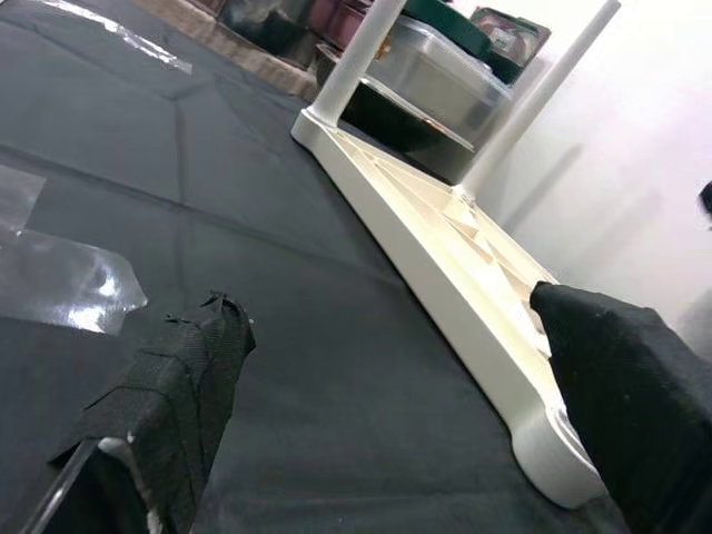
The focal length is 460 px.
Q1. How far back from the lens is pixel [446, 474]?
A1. 22.5 centimeters.

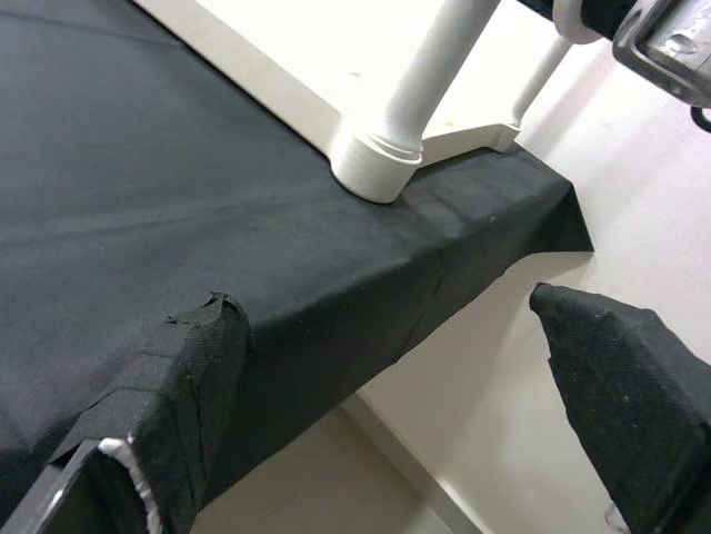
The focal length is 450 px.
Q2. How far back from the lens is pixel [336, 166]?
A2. 29.2 centimeters.

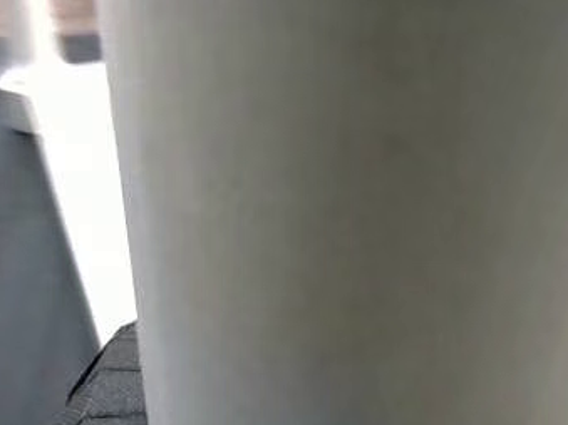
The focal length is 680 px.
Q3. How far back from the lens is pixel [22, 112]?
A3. 44.8 centimeters.

